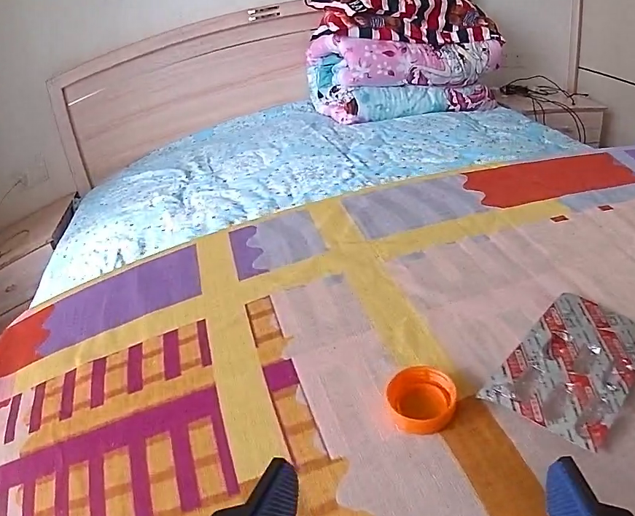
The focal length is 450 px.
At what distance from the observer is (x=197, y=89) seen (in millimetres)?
1687

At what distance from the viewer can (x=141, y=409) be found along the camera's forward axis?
0.21 m

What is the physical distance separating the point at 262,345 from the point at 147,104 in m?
1.71

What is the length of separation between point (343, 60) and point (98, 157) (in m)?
1.04

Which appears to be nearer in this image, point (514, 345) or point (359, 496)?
point (359, 496)

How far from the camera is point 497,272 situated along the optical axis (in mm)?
253

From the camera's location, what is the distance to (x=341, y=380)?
20.7 centimetres

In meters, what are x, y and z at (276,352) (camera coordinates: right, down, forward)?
(-0.022, 0.048, 0.230)

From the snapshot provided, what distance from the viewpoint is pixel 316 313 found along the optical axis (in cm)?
24.9

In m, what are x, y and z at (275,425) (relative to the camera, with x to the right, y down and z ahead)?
(-0.021, 0.074, 0.192)

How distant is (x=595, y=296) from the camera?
0.730ft

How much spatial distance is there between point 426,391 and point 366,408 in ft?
0.09

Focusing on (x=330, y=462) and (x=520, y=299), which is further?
(x=520, y=299)

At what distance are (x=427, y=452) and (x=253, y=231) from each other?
21.6 centimetres

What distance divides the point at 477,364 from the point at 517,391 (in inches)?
1.12

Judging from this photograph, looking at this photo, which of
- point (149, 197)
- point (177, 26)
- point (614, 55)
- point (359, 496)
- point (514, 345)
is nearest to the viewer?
point (359, 496)

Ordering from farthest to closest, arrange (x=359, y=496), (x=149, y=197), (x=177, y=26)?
(x=177, y=26)
(x=149, y=197)
(x=359, y=496)

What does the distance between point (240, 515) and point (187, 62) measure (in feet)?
6.00

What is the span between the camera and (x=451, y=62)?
1.42m

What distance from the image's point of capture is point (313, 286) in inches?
10.64

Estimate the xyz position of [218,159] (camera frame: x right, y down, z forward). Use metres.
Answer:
(-0.334, -0.329, 1.438)

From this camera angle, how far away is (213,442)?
191 mm

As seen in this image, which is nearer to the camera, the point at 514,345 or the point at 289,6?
the point at 514,345
